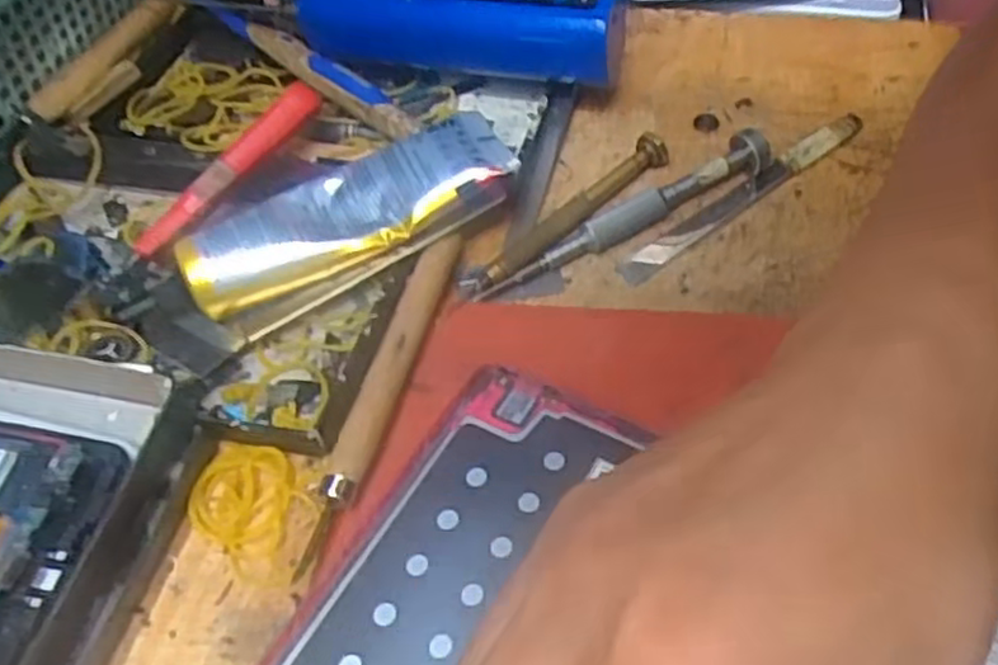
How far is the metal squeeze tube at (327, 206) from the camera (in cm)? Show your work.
Edge pixels: (188, 290), (510, 149)
Physical size across the line of sight ≈ 12.4 cm
Apparent size = √((510 - 188)² + (290 - 149)²) = 352 px
Focal length ≈ 850 px
Depth = focal length × physical size / apparent size = 850 × 12.4 / 352 = 29.9 cm
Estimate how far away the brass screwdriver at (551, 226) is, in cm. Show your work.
Edge pixels: (458, 293), (663, 143)
Physical size across the line of sight ≈ 9.5 cm
Apparent size = √((663 - 458)² + (293 - 143)²) = 254 px
Depth = focal length × physical size / apparent size = 850 × 9.5 / 254 = 31.8 cm
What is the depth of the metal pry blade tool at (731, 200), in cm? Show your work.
Edge pixels: (623, 278), (859, 116)
Physical size across the line of sight ≈ 11.2 cm
Apparent size = √((859 - 623)² + (278 - 116)²) = 286 px
Depth = focal length × physical size / apparent size = 850 × 11.2 / 286 = 33.3 cm
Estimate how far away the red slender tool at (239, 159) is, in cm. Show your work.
Edge pixels: (313, 89), (144, 257)
Physical size across the line of sight ≈ 8.3 cm
Apparent size = √((313 - 144)² + (257 - 89)²) = 238 px
Depth = focal length × physical size / apparent size = 850 × 8.3 / 238 = 29.6 cm
